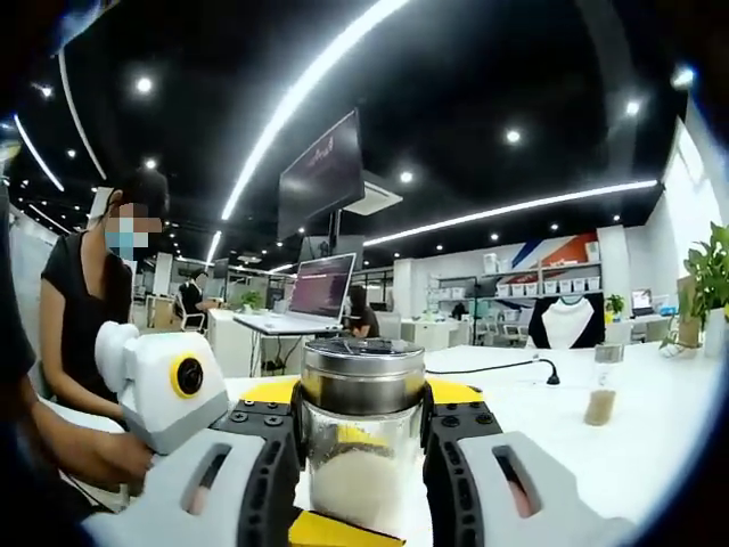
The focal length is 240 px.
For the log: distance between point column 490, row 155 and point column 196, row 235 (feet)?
It's about 21.4 ft.
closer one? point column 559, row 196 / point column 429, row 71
Pretty sure it's point column 429, row 71.
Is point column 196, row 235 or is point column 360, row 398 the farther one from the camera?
The more distant is point column 196, row 235.
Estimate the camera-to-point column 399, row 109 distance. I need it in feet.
6.8 ft from the camera.
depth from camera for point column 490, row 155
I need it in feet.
8.3 ft or so.
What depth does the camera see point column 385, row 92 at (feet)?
Close to 6.1 ft.
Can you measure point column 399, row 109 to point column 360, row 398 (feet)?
approx 8.7 ft
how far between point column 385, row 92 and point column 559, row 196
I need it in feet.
Close to 9.2 ft.
